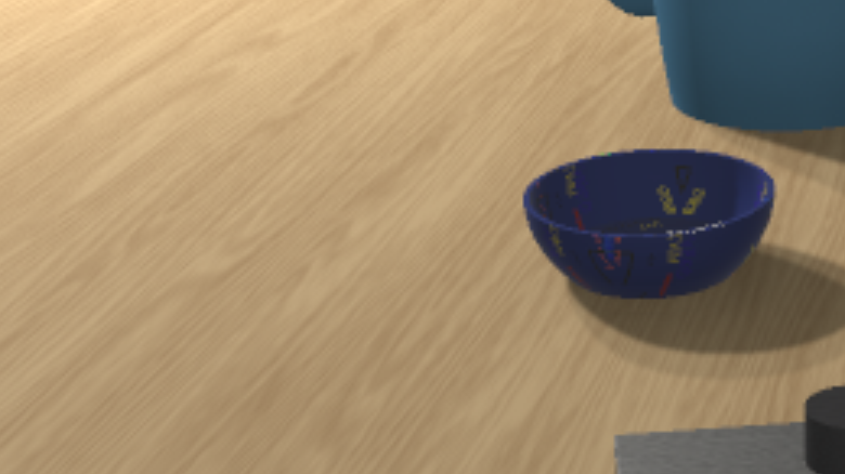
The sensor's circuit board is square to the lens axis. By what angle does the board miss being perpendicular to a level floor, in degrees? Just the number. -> 21
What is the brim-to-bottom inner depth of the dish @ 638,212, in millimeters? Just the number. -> 17
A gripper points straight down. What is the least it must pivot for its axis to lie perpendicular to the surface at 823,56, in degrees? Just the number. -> 84
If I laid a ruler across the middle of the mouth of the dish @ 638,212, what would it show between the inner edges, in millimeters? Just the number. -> 63
